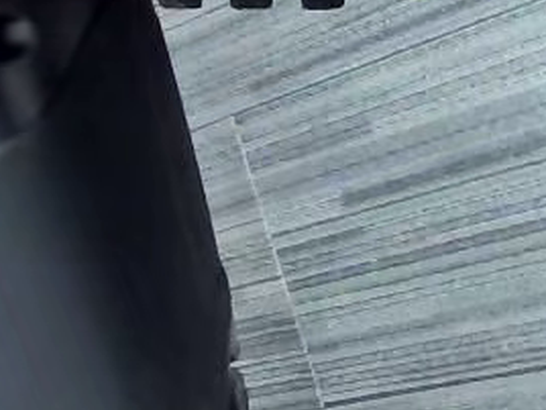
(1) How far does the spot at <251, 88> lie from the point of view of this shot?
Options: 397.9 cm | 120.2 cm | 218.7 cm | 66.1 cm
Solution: 66.1 cm
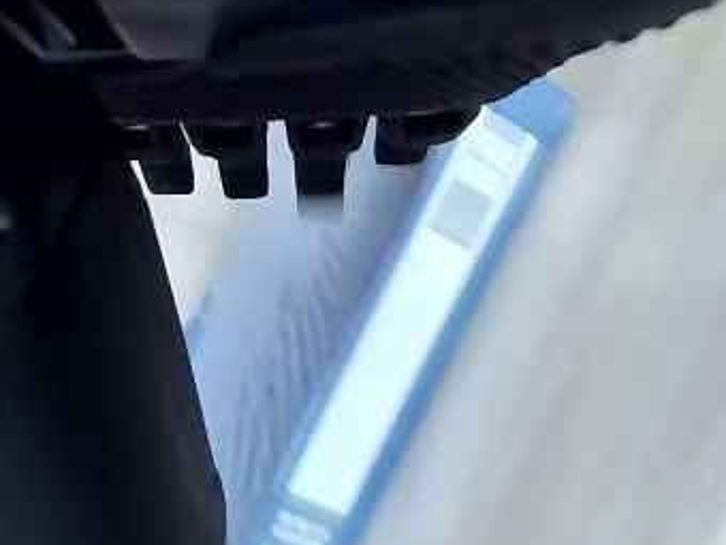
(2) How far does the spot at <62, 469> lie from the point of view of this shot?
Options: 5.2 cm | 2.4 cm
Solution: 5.2 cm
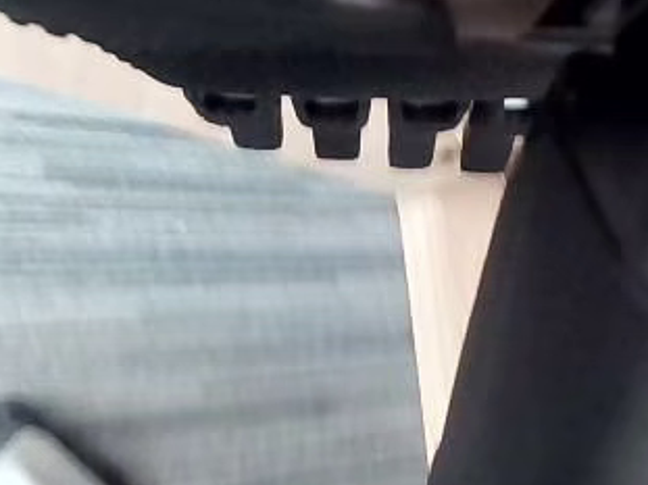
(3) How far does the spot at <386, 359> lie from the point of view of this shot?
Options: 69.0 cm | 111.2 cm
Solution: 69.0 cm
